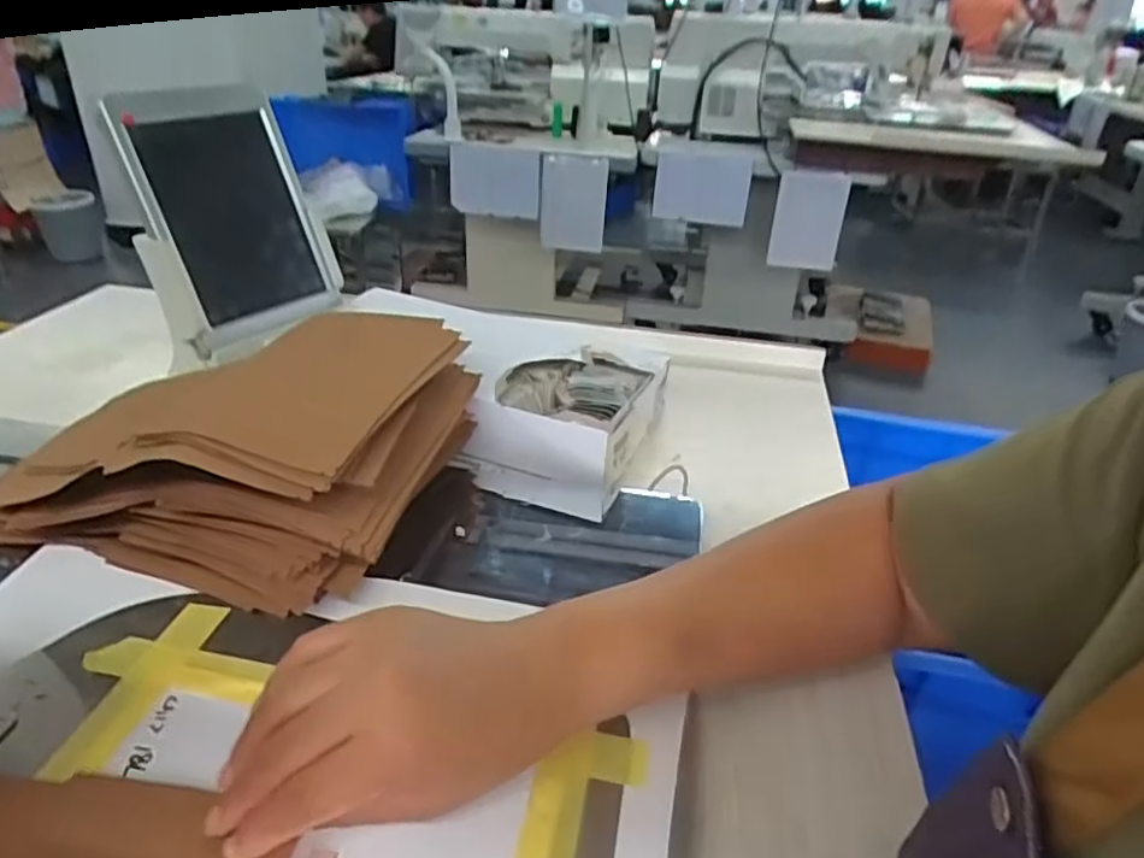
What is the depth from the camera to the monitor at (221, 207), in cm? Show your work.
Opposite edges: (121, 93), (236, 351)
Real size parallel to the image plane ~ 24.9 cm
Apparent size = sqrt((236 - 121)**2 + (351 - 93)**2) = 282 px
Focal length ~ 750 px
Distance = focal length * real size / apparent size = 750 * 24.9 / 282 = 66.2 cm
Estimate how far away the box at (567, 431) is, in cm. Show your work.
Opposite edges: (474, 398), (641, 443)
Real size parallel to the image plane ~ 14.1 cm
Apparent size = sqrt((641 - 474)**2 + (443 - 398)**2) = 173 px
Distance = focal length * real size / apparent size = 750 * 14.1 / 173 = 61.1 cm
